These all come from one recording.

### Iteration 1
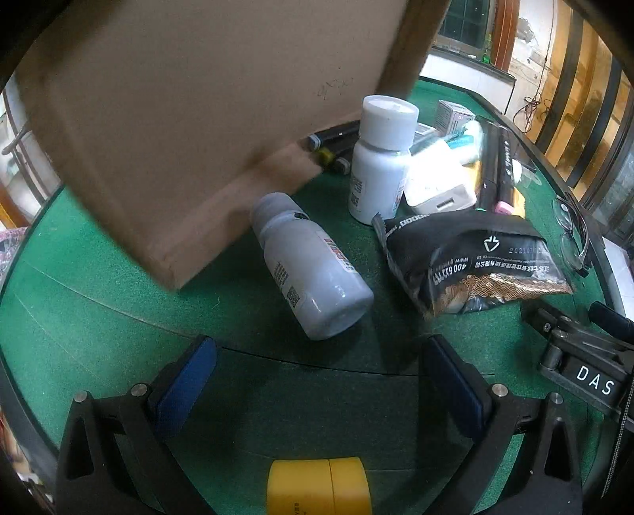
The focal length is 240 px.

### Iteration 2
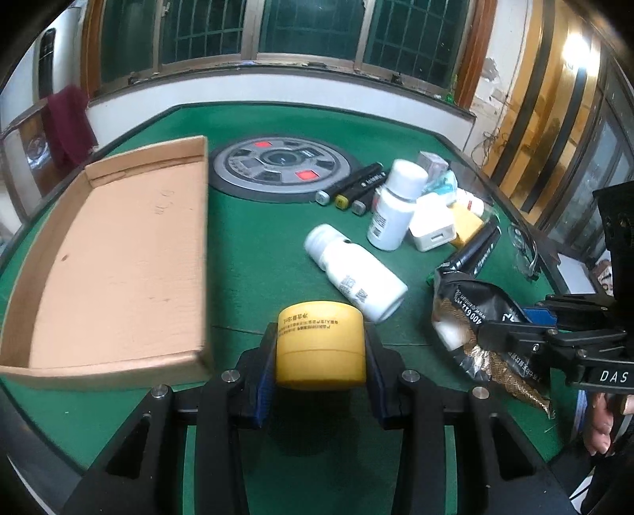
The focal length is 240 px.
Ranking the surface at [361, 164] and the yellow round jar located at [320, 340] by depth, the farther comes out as the surface at [361, 164].
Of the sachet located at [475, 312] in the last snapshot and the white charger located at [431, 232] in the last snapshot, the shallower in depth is the sachet.
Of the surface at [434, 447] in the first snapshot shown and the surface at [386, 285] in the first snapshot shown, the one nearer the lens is the surface at [434, 447] in the first snapshot shown.
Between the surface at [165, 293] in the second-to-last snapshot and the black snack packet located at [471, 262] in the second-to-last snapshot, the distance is 180mm.
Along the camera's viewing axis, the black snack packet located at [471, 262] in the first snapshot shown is 102mm out.
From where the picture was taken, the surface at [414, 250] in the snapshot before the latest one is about 110mm away.
